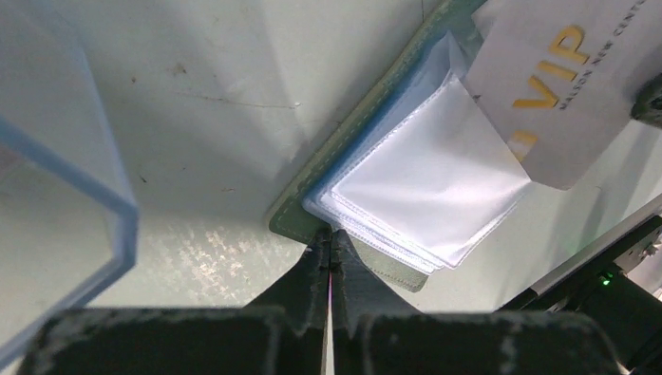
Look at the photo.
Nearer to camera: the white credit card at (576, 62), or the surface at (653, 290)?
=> the white credit card at (576, 62)
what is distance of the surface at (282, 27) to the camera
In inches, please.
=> The depth is 4.0 inches.
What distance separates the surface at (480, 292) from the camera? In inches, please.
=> I'd say 10.5 inches.
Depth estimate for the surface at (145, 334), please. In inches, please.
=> 1.3 inches or so.
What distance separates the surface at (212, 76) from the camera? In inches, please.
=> The surface at (212, 76) sits about 3.9 inches away.
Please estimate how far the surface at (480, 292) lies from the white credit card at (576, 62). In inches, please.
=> Best guess: 7.3 inches.
